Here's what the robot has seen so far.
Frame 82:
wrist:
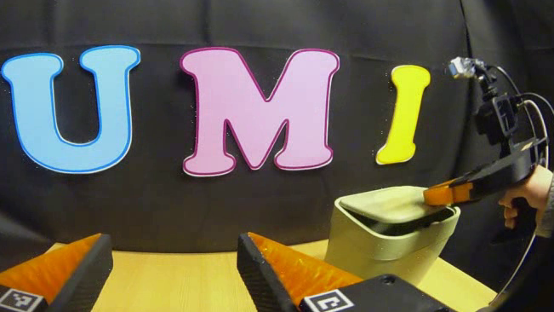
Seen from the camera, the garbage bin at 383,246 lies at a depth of 36.7 centimetres.
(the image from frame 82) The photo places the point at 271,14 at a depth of 52.1 centimetres.
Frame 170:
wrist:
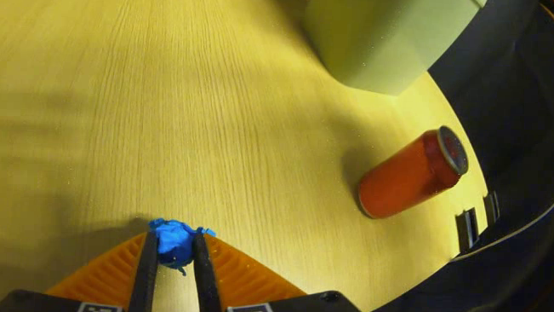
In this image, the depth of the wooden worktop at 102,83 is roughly 20.8 centimetres.
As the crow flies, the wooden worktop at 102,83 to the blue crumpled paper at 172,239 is 18.4 centimetres.
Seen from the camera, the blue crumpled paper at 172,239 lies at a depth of 13.6 centimetres.
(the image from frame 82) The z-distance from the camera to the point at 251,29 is 51.2 centimetres.
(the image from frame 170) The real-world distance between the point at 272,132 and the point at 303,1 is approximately 41.7 centimetres.
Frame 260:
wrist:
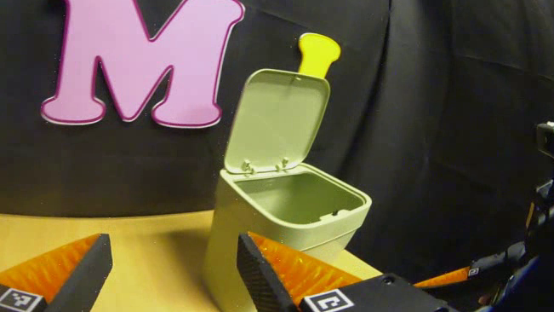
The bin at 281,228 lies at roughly 31.1 centimetres from the camera.
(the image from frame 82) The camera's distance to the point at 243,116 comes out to 55.5 centimetres.
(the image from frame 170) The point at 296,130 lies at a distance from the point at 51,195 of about 24.0 centimetres.
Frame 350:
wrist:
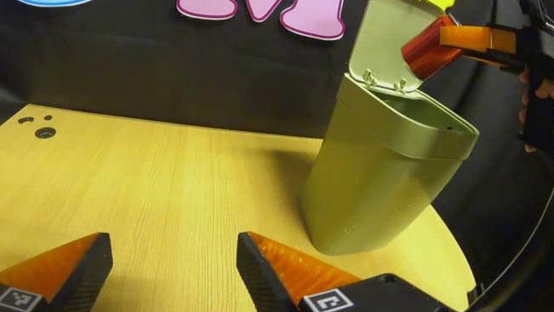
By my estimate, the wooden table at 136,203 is 40.5 centimetres from the camera.
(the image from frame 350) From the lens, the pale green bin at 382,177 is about 34.3 centimetres away.
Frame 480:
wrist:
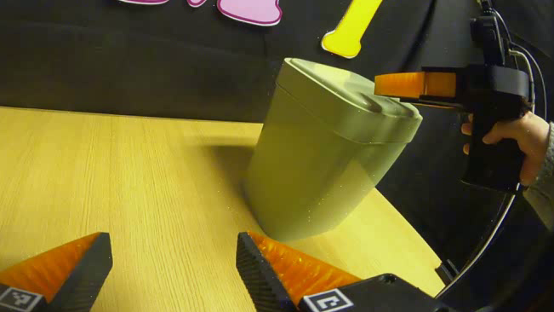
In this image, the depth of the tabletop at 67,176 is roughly 35.8 centimetres.
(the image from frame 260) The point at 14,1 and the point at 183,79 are 34.0 centimetres apart.
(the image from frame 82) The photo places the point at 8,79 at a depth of 34.1 centimetres.
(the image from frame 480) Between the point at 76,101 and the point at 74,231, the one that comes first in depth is the point at 74,231.
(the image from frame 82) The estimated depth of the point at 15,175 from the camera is 42.1 centimetres.
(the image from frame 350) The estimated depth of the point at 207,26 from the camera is 45.0 centimetres.
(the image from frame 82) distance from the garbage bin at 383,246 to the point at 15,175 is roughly 77.2 centimetres
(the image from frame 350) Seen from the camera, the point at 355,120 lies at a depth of 38.1 centimetres.
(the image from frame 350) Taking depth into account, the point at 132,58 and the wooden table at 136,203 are 32.9 centimetres apart.
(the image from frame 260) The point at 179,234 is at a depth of 61.1 centimetres.
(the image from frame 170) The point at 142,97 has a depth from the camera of 22.3 centimetres.
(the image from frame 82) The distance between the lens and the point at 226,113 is 54.2 centimetres.
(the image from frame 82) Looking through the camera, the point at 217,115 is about 53.6 centimetres away.
